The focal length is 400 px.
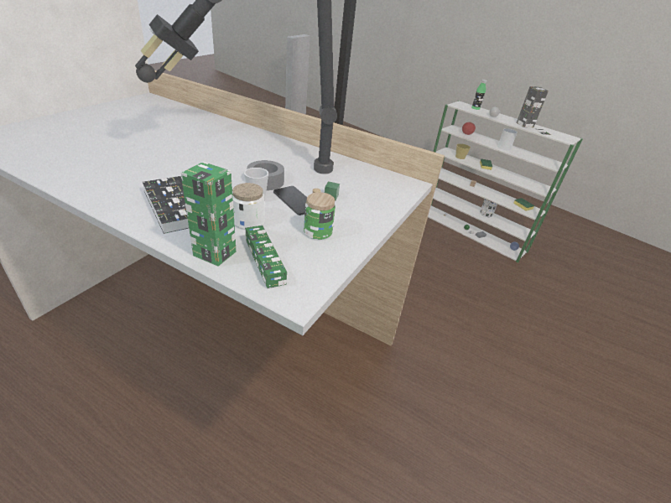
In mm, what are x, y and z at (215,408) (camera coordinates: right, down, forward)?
(-465, 608, 1533)

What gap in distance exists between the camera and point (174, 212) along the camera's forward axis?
1.020m

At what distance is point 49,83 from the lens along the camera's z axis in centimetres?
149.4

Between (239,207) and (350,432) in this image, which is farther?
(350,432)

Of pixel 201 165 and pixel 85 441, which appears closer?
pixel 201 165

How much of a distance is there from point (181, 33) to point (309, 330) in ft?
4.286

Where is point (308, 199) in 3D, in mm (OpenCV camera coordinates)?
(-68, -132, 994)

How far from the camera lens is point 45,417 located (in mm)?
1441

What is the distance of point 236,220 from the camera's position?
1031 mm

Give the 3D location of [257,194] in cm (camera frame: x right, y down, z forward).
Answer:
(-19.7, -14.2, 99.6)

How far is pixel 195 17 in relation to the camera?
3.453 feet

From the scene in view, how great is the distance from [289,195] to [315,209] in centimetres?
23.8

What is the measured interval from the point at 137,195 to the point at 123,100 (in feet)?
2.915

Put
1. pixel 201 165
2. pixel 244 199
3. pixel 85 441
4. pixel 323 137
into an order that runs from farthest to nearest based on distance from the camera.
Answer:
pixel 85 441
pixel 323 137
pixel 244 199
pixel 201 165

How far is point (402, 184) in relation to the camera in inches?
52.95

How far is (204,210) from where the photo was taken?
83.3 centimetres

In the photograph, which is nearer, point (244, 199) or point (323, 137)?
point (244, 199)

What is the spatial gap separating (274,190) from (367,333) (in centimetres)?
97.1

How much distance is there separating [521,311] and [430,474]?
3.616 feet

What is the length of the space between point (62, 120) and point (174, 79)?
0.482m

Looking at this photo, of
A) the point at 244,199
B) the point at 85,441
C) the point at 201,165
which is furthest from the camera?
the point at 85,441

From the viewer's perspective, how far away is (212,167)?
0.838 m

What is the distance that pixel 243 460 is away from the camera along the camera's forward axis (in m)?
1.388
